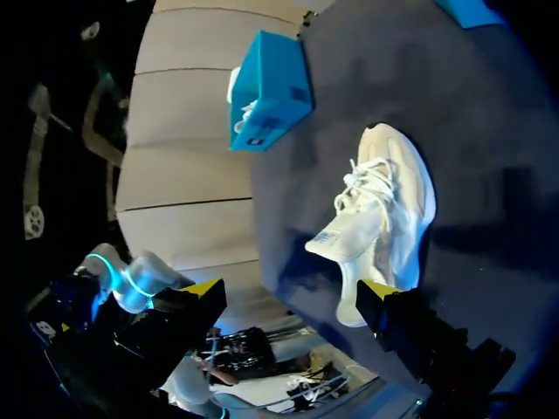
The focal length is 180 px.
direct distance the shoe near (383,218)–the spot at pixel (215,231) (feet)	5.6
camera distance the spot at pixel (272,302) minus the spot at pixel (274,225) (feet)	4.6
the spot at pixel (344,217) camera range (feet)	0.6
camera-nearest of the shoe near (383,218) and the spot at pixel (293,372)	shoe near (383,218)
